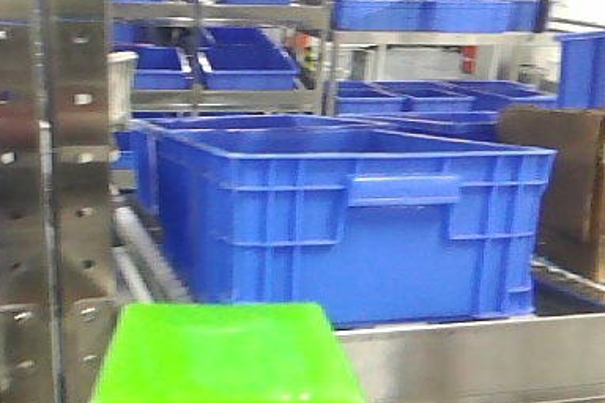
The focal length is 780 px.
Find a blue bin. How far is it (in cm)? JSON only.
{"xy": [325, 216], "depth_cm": 70.4}
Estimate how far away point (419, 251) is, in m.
0.738
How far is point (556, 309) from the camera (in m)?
0.847
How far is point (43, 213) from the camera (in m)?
0.628
